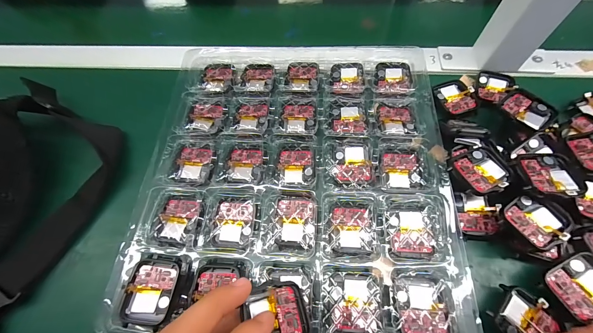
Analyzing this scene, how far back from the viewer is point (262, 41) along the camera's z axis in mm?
1019

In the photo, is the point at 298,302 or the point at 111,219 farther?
the point at 111,219

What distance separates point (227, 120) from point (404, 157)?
17.8 centimetres

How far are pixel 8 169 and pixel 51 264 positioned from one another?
9.2cm

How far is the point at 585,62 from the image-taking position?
0.28 meters

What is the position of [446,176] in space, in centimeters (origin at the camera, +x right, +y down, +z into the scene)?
(12.4, 0.9, 21.1)

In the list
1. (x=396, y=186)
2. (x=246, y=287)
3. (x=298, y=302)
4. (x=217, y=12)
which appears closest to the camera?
(x=246, y=287)

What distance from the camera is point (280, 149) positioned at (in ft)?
0.80

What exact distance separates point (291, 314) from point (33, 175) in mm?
264

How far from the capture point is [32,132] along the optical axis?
0.825ft

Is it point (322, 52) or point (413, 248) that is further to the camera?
point (322, 52)

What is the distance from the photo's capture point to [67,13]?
102.1 cm

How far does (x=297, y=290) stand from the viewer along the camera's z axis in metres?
0.18

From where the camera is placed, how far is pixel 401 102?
259mm

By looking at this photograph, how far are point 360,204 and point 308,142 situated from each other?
0.247ft

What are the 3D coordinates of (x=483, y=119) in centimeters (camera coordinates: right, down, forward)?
(18.8, -4.7, 25.6)

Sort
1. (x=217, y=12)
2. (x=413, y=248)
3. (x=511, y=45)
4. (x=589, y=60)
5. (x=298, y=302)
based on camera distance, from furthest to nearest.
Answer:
(x=217, y=12) > (x=589, y=60) > (x=511, y=45) > (x=413, y=248) > (x=298, y=302)

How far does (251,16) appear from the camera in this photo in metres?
0.95

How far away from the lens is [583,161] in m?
0.20

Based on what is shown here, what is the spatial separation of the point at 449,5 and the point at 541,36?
0.53 metres

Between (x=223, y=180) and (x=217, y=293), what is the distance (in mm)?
108

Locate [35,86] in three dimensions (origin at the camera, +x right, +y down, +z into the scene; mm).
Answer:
(-280, -86, 274)

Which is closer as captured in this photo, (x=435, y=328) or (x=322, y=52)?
(x=435, y=328)
